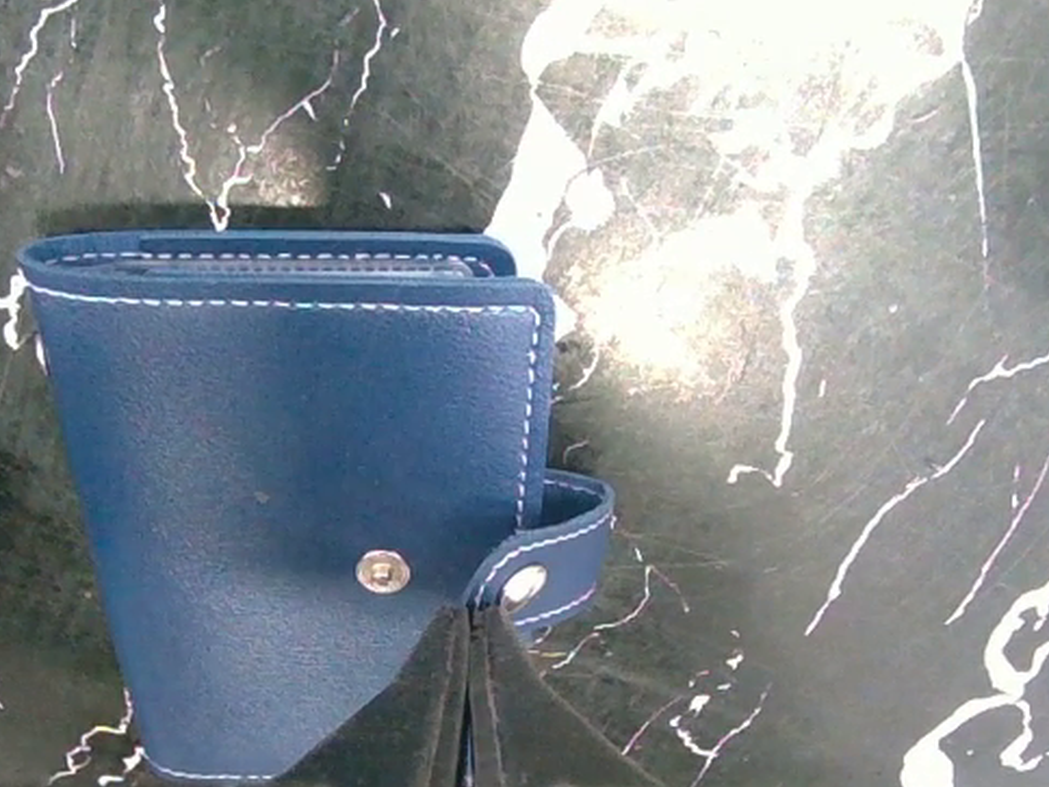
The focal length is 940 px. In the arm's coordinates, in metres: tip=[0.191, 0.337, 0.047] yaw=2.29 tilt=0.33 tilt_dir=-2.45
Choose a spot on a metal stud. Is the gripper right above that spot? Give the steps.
Metal stud: pixel (380, 566)
Spot straight below the gripper: (434, 516)
Gap right in the image ~ -0.008 m
Gap up in the image ~ 0.007 m (measured parallel to the ground, though from here the point appears below the landing spot)
Image right, in the arm's axes = (cos(yaw), sin(yaw)) = (cos(2.29), sin(2.29)) = (-0.659, 0.752)
Image up, in the arm's axes = (-sin(yaw), cos(yaw)) = (-0.752, -0.659)
Move = gap right * image right + gap up * image up = -0.008 * (-0.659, 0.752) + 0.007 * (-0.752, -0.659) = (0.000, -0.011) m
Target = tip + move = (0.191, 0.337) + (0.000, -0.011) = (0.191, 0.326) m
Length of the move = sqrt(0.000**2 + (-0.011)**2) = 0.011 m
Lined up (within 0.02 m)? 0.011 < 0.02, so yes
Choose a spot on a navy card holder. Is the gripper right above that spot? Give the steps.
Navy card holder: pixel (304, 376)
Spot straight below the gripper: (434, 516)
Gap right in the image ~ -0.017 m
Gap up in the image ~ 0.040 m
Image right, in the arm's axes = (cos(yaw), sin(yaw)) = (cos(2.29), sin(2.29)) = (-0.659, 0.752)
Image up, in the arm's axes = (-sin(yaw), cos(yaw)) = (-0.752, -0.659)
Move = gap right * image right + gap up * image up = -0.017 * (-0.659, 0.752) + 0.040 * (-0.752, -0.659) = (-0.019, -0.039) m
Target = tip + move = (0.191, 0.337) + (-0.019, -0.039) = (0.172, 0.298) m
Length of the move = sqrt((-0.019)**2 + (-0.039)**2) = 0.043 m
Lined up (within 0.02 m)? 0.043 >= 0.02, so no
